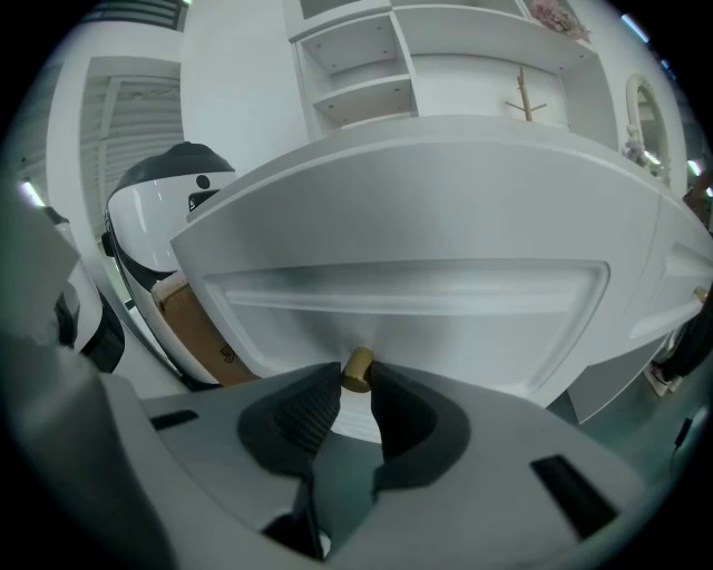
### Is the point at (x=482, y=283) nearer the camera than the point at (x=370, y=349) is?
yes

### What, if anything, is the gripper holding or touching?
Its black fingertips are at the gold-coloured knob on the white drawer front, apparently gripping it.

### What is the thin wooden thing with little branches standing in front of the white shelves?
It looks like a small wooden tree-shaped stand with pegs for hanging things.

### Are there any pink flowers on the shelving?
Yes, near the top.

